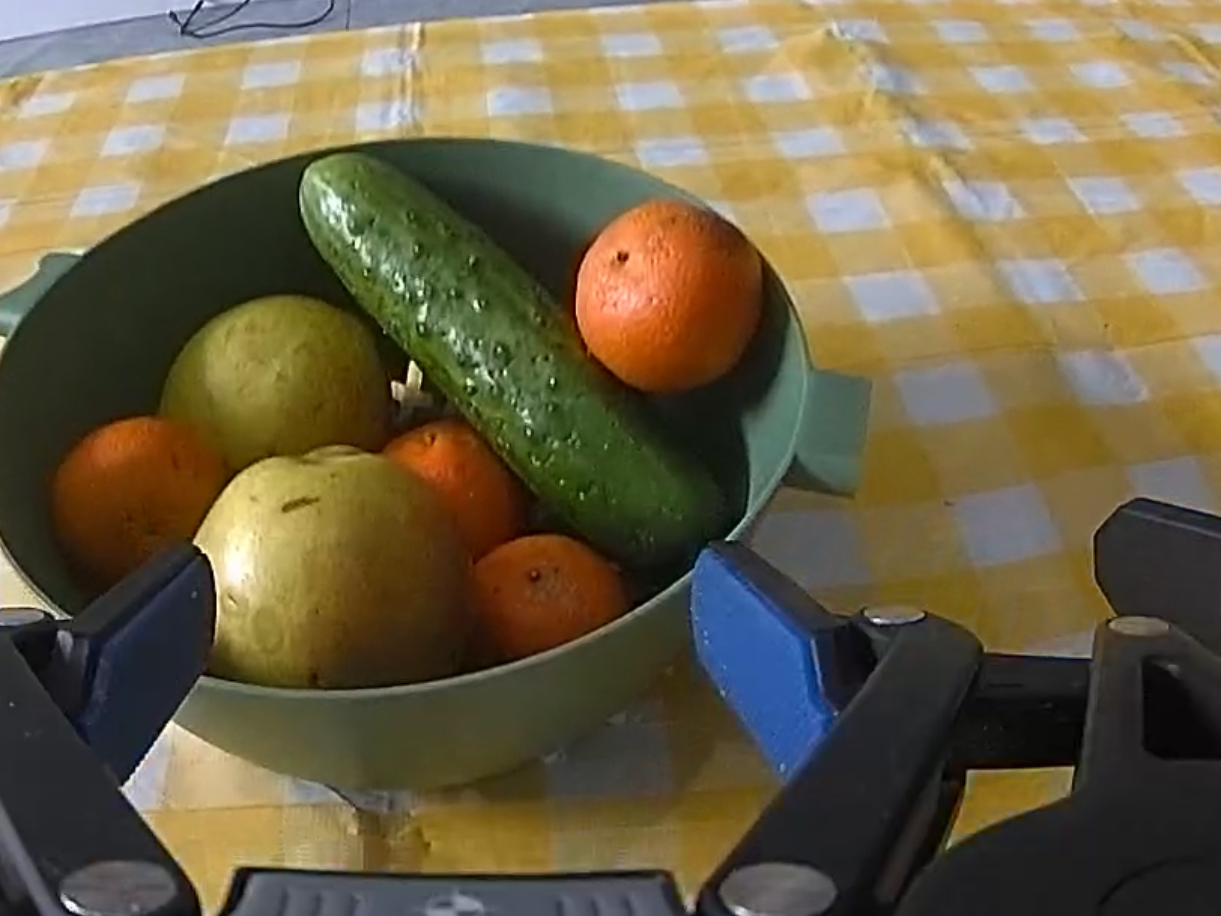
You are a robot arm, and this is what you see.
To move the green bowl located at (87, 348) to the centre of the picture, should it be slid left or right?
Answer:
right
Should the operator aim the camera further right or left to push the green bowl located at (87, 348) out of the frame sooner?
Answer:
right
